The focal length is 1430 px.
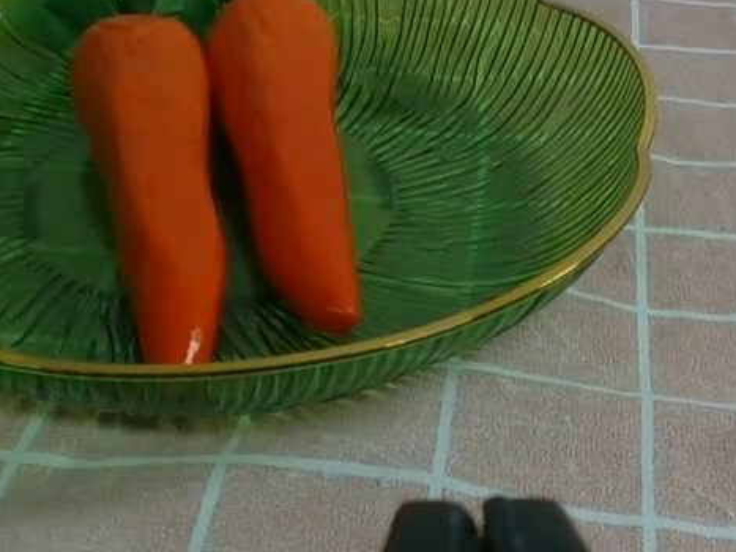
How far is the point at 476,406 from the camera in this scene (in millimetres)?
351

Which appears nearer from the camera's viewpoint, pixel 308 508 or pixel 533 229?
pixel 308 508

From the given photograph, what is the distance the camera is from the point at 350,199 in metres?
0.421

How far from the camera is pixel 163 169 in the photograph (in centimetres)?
36.9

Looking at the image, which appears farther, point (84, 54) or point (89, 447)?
point (84, 54)

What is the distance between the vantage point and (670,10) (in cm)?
53.7

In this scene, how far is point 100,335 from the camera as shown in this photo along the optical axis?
365mm

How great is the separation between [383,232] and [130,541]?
0.132m

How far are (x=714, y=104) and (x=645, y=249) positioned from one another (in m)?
0.093

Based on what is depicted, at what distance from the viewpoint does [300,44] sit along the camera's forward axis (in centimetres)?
41.6

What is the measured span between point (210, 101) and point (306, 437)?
0.380 ft

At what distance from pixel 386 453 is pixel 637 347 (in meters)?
0.078

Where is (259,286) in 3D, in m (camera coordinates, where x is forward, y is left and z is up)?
(0.381, 0.029, -0.003)

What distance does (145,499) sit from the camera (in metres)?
0.322

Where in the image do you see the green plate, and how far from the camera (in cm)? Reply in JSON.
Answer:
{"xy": [530, 115], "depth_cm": 44.1}

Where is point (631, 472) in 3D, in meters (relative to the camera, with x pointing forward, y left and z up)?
(0.334, -0.062, -0.046)

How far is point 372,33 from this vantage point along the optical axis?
0.475m
